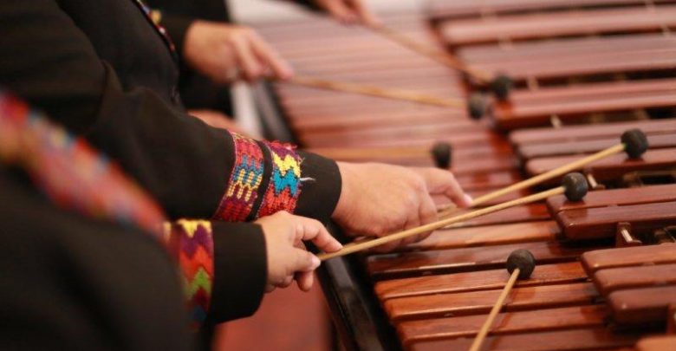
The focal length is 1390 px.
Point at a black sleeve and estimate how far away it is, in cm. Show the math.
Pixel: (237, 270)
Edges: (232, 319), (242, 223)
Span in pixels = √((242 − 232)² + (319 − 223)²) = 97 px
Real span ≈ 9.6 cm
Distance from the camera = focal length × real span / span in pixels = 1390 × 9.6 / 97 = 137.6 cm
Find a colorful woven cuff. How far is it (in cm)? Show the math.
Pixel: (193, 262)
Edges: (186, 220), (203, 321)
Span in pixels = √((203 − 186)² + (321 − 220)²) = 102 px
Real span ≈ 10.0 cm
Distance from the camera = focal length × real span / span in pixels = 1390 × 10.0 / 102 = 136.3 cm
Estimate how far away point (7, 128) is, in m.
1.126
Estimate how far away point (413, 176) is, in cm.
157.1
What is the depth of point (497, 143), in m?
1.874
